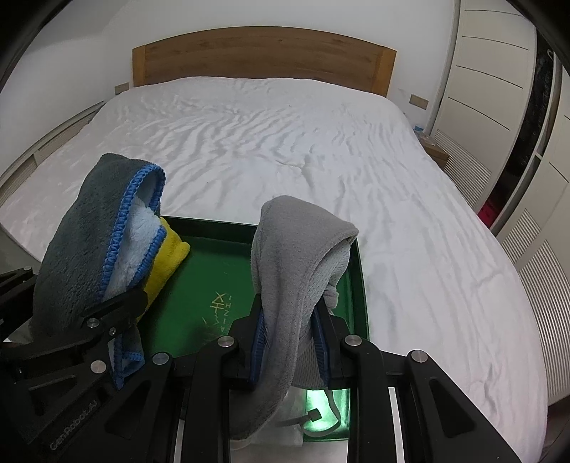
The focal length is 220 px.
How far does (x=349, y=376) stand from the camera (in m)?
0.060

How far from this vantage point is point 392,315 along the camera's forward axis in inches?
8.62

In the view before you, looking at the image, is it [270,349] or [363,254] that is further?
[363,254]

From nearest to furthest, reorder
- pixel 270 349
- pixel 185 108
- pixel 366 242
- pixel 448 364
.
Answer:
1. pixel 270 349
2. pixel 448 364
3. pixel 366 242
4. pixel 185 108

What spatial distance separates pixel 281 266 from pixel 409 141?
768 mm

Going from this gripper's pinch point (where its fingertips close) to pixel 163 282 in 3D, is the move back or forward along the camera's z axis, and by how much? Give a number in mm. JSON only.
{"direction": "forward", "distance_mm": 92}

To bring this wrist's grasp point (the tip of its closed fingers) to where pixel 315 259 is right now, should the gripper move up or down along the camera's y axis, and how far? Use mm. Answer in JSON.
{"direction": "up", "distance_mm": 31}

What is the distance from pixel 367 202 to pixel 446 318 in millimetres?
227

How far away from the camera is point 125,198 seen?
0.095 m

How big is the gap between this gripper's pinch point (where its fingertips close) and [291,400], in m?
0.108

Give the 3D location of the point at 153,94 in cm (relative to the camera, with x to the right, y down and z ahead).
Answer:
(-63.8, -75.1, 73.9)

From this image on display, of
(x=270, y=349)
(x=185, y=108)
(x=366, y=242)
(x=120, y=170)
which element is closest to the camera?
(x=270, y=349)

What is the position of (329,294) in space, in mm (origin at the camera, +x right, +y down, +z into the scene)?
(24, 24, 108)

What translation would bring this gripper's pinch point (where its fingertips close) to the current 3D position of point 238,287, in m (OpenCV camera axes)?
(-0.052, 0.010, 0.115)

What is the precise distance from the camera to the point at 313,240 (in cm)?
10.4

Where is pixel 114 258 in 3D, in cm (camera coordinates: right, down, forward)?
(-8.9, 0.6, 9.1)

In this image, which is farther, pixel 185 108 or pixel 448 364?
pixel 185 108

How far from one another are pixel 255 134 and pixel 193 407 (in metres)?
0.599

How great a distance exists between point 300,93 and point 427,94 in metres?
1.001

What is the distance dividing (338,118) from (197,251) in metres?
0.683

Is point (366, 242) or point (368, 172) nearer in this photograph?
point (366, 242)

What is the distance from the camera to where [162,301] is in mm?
214

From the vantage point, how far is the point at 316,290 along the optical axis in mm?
100

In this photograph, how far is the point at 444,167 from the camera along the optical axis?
101.4cm

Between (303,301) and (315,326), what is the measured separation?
13 mm

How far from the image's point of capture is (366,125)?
0.642 metres

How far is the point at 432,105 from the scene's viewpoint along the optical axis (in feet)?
3.296
